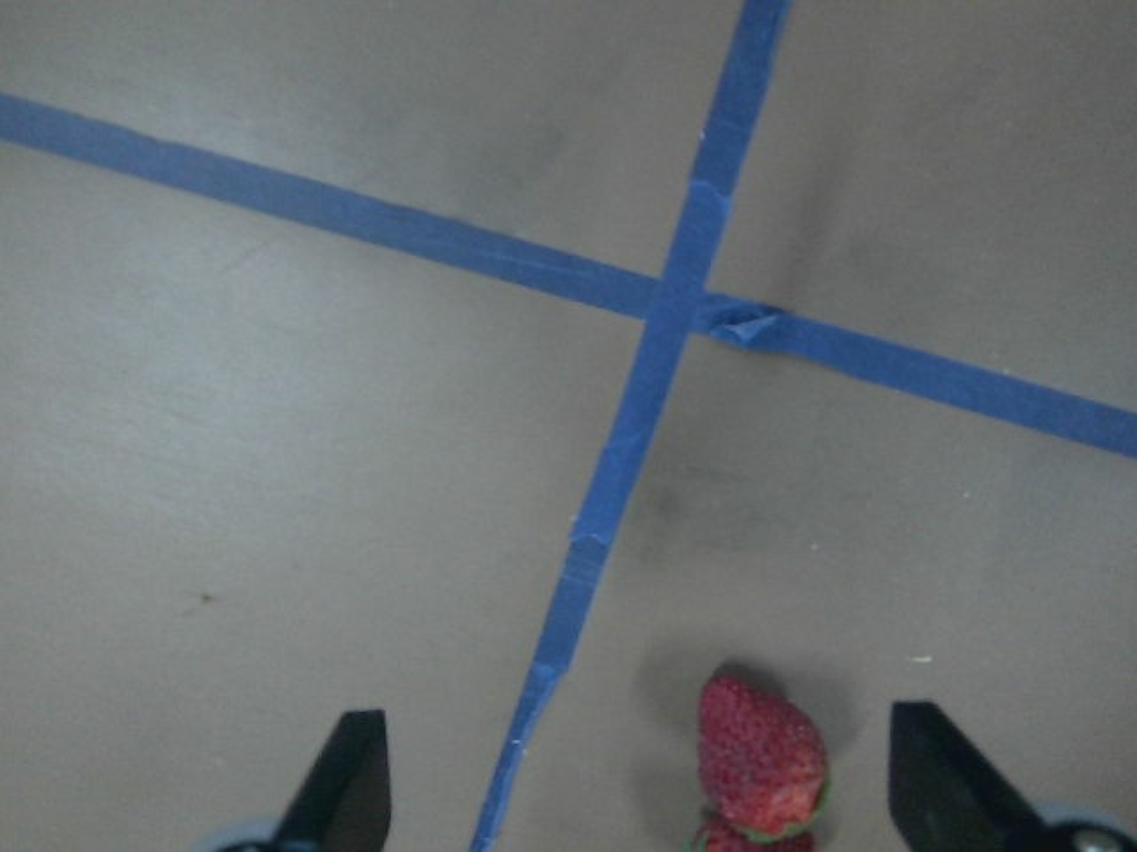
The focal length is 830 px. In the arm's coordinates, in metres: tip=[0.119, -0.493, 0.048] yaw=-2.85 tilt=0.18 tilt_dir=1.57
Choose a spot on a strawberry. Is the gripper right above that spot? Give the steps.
Strawberry: at (759, 746)
Where the gripper would land: (631, 597)
Error right in the picture ≈ 0.030 m
Error up in the picture ≈ -0.029 m
Picture right, in the arm's axes = (cos(yaw), sin(yaw)) = (cos(-2.85), sin(-2.85)) = (-0.958, -0.287)
Picture up, in the arm's axes = (-sin(yaw), cos(yaw)) = (0.287, -0.958)
Move = error right × picture right + error up × picture up = 0.030 × (-0.958, -0.287) + (-0.029) × (0.287, -0.958) = (-0.037, 0.019) m
New position = tip + move = (0.119, -0.493) + (-0.037, 0.019) = (0.082, -0.474) m
Length of the move = √((-0.037)² + 0.019²) = 0.042 m
Lined up (within 0.02 m)? 0.042 ≥ 0.02, so no
